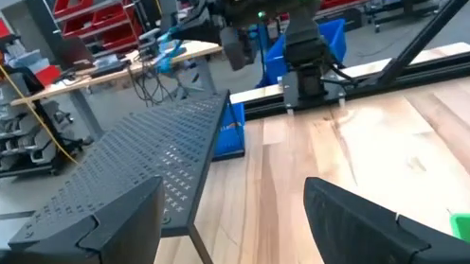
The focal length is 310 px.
Gripper direction (vertical, image) to get closer to the green basket near (464,221): down.
direction to move the green basket near (464,221) to reach the black perforated stand near (156,143), left or right: left
toward the black perforated stand near (156,143), the camera-relative depth direction for the green basket near (464,221): farther
Along the image's vertical axis, the green basket near (464,221) is displaced from the black perforated stand near (156,143) in this direction: down.
